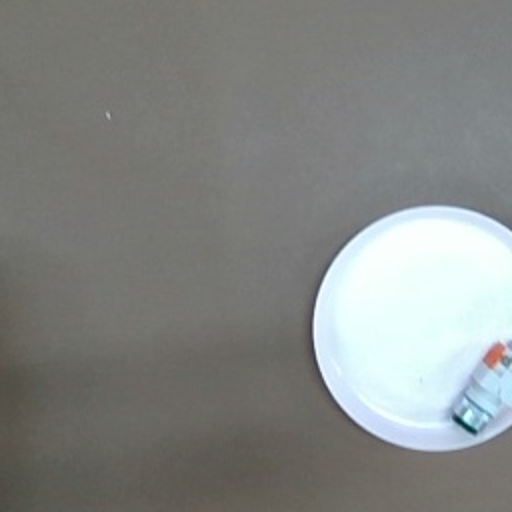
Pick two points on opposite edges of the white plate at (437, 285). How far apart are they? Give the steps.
True size ≈ 18.6 cm
Edges: (435, 207), (435, 451)
Apparent size = 451 - 207 = 244 px
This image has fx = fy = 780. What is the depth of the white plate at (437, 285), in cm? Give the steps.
Distance = focal length * true size / apparent size = 780 * 18.6 / 244 = 59.5 cm
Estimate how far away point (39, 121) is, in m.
0.592
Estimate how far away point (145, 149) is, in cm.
59.3
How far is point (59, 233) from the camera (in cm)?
59.8
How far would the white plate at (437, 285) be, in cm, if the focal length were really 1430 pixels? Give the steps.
Distance = focal length * true size / apparent size = 1430 * 18.6 / 244 = 109.0 cm
